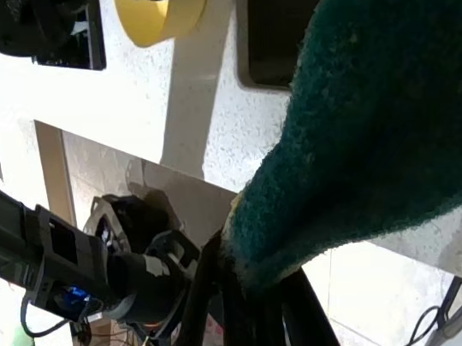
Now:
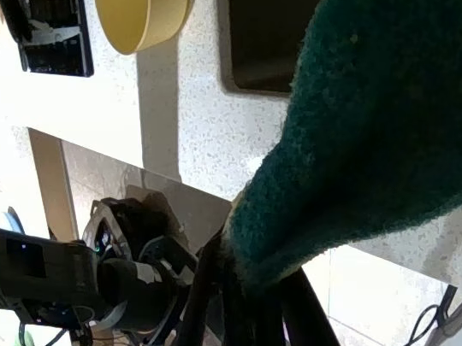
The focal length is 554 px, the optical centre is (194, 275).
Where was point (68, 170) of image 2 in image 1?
[68, 166]
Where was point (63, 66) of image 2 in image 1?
[75, 59]
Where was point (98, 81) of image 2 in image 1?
[110, 74]
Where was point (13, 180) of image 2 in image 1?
[17, 174]
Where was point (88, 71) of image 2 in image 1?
[98, 65]
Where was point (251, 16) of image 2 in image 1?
[269, 12]
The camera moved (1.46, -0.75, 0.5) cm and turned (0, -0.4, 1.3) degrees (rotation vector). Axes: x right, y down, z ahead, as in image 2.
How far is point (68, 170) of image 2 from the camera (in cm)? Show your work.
Same point in image 1: (68, 166)
Lens distortion: small
With the camera's turn undone = (68, 166) rotated by (0, 0.4, -1.3) degrees = (70, 169)
Disparity in x = 70 - 68 = 2 px, too small to triangulate
Depth ~ 368.7 cm
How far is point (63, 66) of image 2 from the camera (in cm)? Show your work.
Same point in image 1: (75, 59)
Lens distortion: small
With the camera's turn undone = (75, 59) rotated by (0, 0.4, -1.3) degrees = (74, 62)
Disparity in x = 74 - 63 = 11 px
Pixels from centre = 74 - 194 = -120 px
Depth = (focal length * move right - pixels from centre * move ahead) / disparity = (554 * 1.46 - (-120) * 0.5) / 11 = (808.84 - (-60)) / 11 = 868.84 / 11 = 79.0 cm
